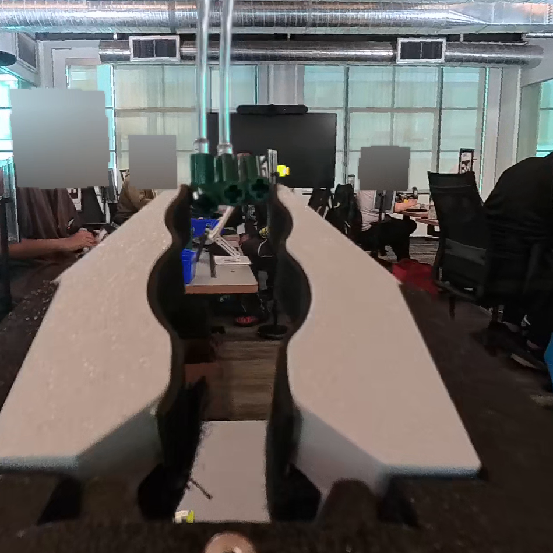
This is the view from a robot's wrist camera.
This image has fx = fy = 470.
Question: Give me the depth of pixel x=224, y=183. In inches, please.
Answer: About 5 inches

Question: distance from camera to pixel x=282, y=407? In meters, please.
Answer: About 0.07 meters

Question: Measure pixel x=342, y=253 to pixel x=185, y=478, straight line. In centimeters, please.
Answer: About 52 centimeters

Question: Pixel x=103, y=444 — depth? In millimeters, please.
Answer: About 65 millimeters

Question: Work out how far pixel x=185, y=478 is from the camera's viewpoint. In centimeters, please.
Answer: About 55 centimeters

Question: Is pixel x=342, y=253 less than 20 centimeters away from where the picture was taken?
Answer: Yes

